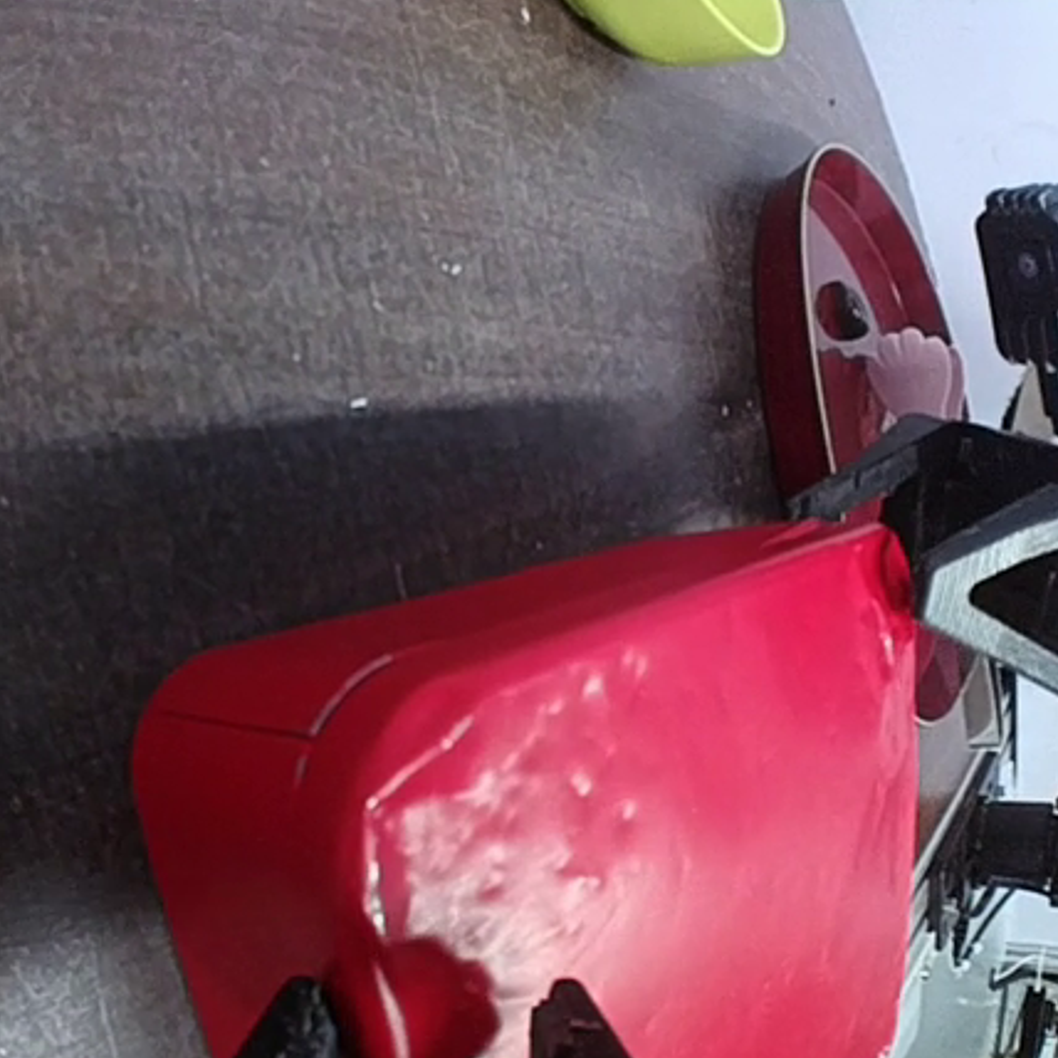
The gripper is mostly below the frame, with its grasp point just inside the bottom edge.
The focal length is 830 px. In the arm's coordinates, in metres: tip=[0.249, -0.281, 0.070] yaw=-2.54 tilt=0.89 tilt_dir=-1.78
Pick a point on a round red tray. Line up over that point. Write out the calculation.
Round red tray: at (831, 226)
Where the gripper would land: (436, 1017)
Offset right in the picture: about 0.324 m
Offset up in the picture: about 0.283 m
Picture right, in the arm's axes = (cos(yaw), sin(yaw)) = (cos(-2.54), sin(-2.54)) = (-0.824, -0.566)
Picture up, in the arm's axes = (-sin(yaw), cos(yaw)) = (0.566, -0.824)
Move = offset right * picture right + offset up * picture up = 0.324 * (-0.824, -0.566) + 0.283 * (0.566, -0.824) = (-0.107, -0.417) m
Goal = tip + move = (0.249, -0.281) + (-0.107, -0.417) = (0.142, -0.698) m
Length of the move = sqrt((-0.107)^2 + (-0.417)^2) = 0.431 m
Lined up already (within 0.02 m)? 0.431 >= 0.02, so no
